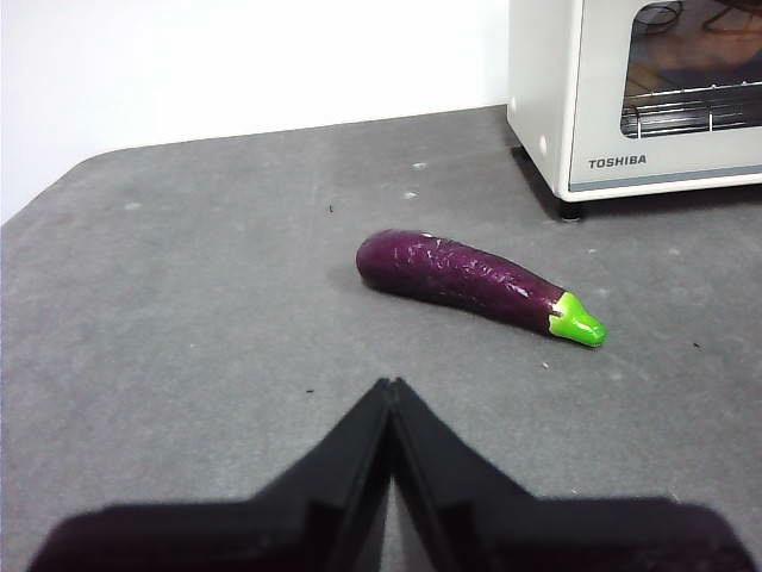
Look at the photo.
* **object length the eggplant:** 15.5 cm
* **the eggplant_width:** 3.7 cm
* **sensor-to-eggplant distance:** 35.0 cm
